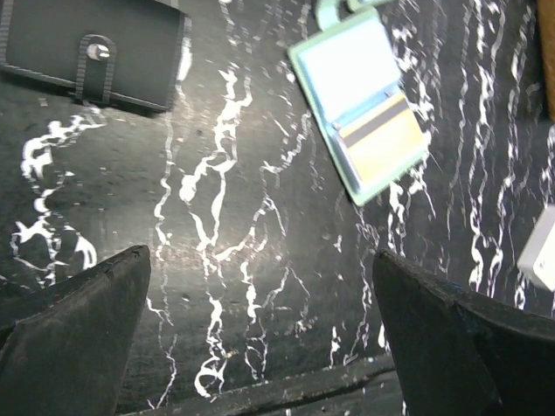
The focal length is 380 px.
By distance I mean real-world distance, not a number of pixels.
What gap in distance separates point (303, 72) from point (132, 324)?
262 millimetres

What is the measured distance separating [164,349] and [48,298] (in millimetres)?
236

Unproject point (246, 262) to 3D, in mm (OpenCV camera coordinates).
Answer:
(-28, 48, 330)

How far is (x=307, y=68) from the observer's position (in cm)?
32.4

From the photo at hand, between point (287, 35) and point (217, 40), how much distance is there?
0.208 ft

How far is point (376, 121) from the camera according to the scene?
0.359 m

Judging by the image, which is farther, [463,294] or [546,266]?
[546,266]

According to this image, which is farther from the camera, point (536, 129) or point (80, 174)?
point (536, 129)

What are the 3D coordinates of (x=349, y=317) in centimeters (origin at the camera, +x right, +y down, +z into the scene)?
(7.4, 11.4, 39.4)

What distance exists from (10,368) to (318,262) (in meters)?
0.312

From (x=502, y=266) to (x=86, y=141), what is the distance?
1.690ft

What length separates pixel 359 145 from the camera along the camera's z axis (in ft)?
1.156

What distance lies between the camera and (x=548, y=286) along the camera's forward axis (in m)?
0.527

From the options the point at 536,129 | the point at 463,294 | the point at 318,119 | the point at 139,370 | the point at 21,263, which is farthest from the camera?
the point at 536,129

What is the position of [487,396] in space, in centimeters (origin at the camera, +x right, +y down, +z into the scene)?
(4.1, 3.7, 7.5)

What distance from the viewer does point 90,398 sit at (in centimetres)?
9.9

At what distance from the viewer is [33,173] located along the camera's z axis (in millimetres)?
248

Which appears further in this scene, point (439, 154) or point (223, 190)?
point (439, 154)

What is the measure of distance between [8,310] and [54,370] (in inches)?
0.68

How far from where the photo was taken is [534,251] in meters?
0.516

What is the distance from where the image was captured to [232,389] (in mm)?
340

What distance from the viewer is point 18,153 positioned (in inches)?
9.55

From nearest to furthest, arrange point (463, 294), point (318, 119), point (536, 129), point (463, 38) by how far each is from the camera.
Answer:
point (463, 294) → point (318, 119) → point (463, 38) → point (536, 129)
